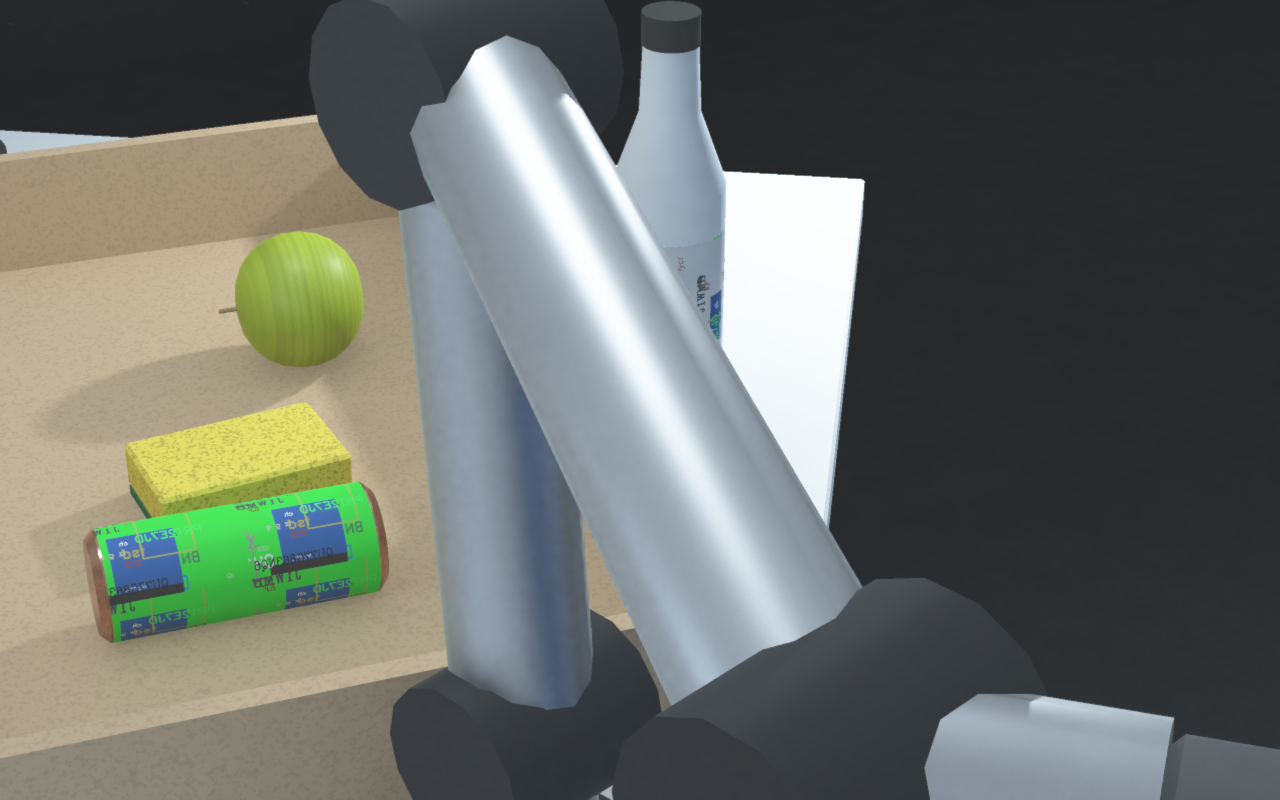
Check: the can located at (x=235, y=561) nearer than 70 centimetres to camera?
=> nope
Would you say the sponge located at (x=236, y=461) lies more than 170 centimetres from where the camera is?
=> nope
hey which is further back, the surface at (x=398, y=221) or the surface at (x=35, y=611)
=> The surface at (x=398, y=221) sits farther back.
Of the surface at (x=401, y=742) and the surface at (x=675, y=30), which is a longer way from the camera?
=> I think the surface at (x=675, y=30).
